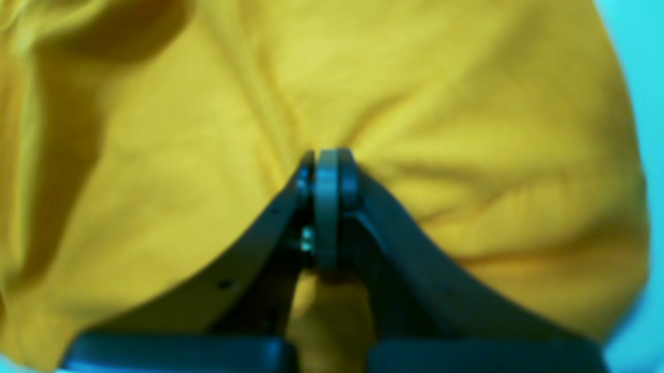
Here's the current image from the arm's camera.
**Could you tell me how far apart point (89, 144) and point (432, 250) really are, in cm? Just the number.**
17.1

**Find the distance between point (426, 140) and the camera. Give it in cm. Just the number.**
12.1

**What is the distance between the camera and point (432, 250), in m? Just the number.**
0.068

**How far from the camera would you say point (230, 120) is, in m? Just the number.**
0.137

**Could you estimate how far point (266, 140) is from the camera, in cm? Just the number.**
13.3

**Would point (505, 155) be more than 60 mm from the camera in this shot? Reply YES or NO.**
YES

